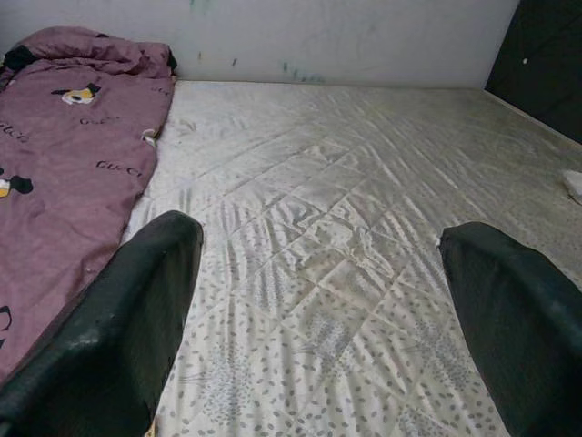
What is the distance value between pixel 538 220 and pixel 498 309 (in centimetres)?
87.3

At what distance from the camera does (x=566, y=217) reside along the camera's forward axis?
82.2cm

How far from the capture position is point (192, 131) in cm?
98.1

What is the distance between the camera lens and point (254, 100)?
1.20 m

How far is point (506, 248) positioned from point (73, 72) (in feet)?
4.33

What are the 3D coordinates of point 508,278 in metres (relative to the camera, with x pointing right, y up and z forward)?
(0.044, -0.013, 0.074)

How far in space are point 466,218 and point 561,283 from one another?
2.539 ft

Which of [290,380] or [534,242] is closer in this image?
[290,380]

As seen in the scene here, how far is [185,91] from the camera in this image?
120.8 cm

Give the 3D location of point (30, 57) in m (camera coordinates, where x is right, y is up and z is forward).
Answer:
(-0.779, 0.469, 1.114)

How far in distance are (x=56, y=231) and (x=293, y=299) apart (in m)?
0.40

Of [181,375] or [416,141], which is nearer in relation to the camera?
[181,375]

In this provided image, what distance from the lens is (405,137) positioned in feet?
3.53

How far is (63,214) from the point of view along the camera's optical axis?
63.2cm

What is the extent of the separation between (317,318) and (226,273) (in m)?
0.16

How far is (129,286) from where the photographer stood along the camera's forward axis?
0.06 m

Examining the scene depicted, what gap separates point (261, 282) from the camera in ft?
1.91

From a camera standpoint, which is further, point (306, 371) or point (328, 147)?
point (328, 147)

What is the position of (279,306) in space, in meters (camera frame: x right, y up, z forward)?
(-0.016, -0.137, 0.549)

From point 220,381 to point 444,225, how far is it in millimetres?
527

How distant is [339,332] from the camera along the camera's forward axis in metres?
0.52

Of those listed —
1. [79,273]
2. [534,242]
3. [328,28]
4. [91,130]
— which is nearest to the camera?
[79,273]

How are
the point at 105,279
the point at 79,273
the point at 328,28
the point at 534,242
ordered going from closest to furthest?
1. the point at 105,279
2. the point at 79,273
3. the point at 534,242
4. the point at 328,28
